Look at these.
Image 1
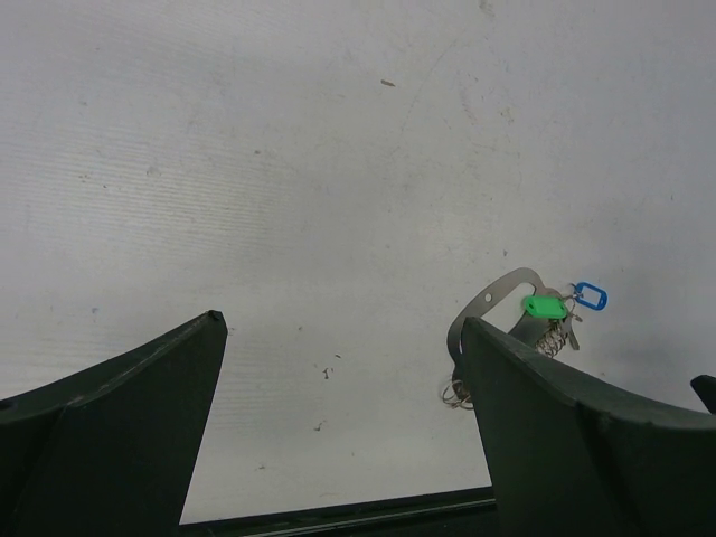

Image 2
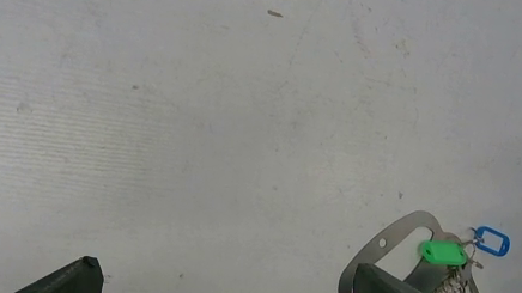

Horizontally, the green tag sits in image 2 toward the right.
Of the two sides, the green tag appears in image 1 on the right.
